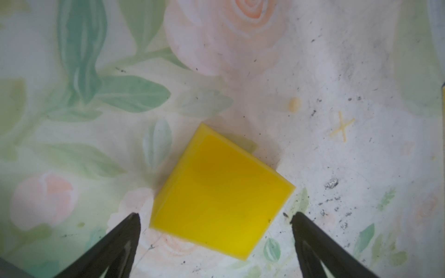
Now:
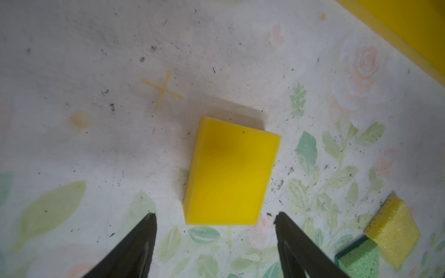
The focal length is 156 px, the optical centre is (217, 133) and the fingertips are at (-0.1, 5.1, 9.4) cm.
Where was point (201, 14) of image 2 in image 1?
[392, 101]
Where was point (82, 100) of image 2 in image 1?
[306, 94]
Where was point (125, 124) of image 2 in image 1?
[308, 130]
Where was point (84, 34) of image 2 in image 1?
[341, 58]
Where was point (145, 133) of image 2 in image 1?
[311, 146]
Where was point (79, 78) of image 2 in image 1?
[316, 80]
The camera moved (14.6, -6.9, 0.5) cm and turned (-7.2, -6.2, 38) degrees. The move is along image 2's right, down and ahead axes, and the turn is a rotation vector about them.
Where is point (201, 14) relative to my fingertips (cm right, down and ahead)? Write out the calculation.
In image 1: (392, 101)
Lens distortion: small
Corrected for the turn = (392, 101) rotated by (7.2, 6.2, -38) degrees = (373, -57)
Shift in x = 373 − 201 = 172 px
Pixels from centre = 373 − 217 = 156 px
Depth = (focal length × move right − pixels from centre × move ahead) / shift = (156 × 14.6 − 156 × 0.5) / 172 = (2277.6 − 78) / 172 = 2199.6 / 172 = 12.8 cm
Right of the camera ≈ -1.3 cm
Down from the camera ≈ -9.2 cm
From the fingertips = (right, down, depth) − fingertips = (-1.3, -9.2, 12.8) − (-0.1, 5.1, 9.4) = (-1.2, -14.3, 3.4) cm
Is that point where the fingertips would close? no
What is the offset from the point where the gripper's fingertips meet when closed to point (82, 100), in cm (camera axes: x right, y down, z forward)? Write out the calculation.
In image 1: (306, 94)
Lens distortion: small
Corrected for the turn = (306, 94) rotated by (7.2, 6.2, -38) degrees = (279, 11)
Shift in x = 279 − 82 = 197 px
Pixels from centre = 279 − 217 = 62 px
Depth = (focal length × move right − pixels from centre × move ahead) / shift = (156 × 14.6 − 62 × 0.5) / 197 = (2277.6 − 31) / 197 = 2246.6 / 197 = 11.4 cm
Right of the camera = (x − centre x) × depth / focal length = (82 − 217) × 11.4 / 156 = -9.9 cm
Down from the camera = (y − centre y) × depth / focal length = (100 − 133) × 11.4 / 156 = -2.4 cm
From the fingertips = (right, down, depth) − fingertips = (-9.9, -2.4, 11.4) − (-0.1, 5.1, 9.4) = (-9.8, -7.5, 2.0) cm
Is that point where the fingertips would close? no
